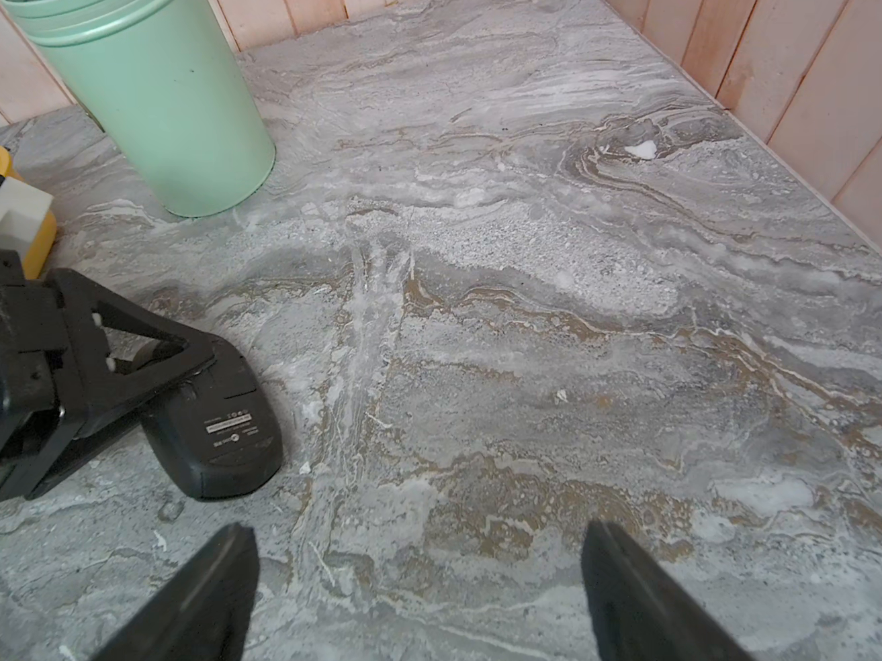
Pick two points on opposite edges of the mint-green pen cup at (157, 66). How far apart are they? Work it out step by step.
Actual span: about 10.2 cm
Edges: (89, 110), (219, 27)
Span in the image = sqrt((219 - 89)^2 + (110 - 27)^2) = 154 px
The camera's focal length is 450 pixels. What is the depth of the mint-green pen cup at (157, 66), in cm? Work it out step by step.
Depth = focal length * actual span / span in the image = 450 * 10.2 / 154 = 29.8 cm
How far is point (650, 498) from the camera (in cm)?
21.4
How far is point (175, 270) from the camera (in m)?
0.35
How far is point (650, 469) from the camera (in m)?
0.22
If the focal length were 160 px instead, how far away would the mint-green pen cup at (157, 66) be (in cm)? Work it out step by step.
Depth = focal length * actual span / span in the image = 160 * 10.2 / 154 = 10.6 cm
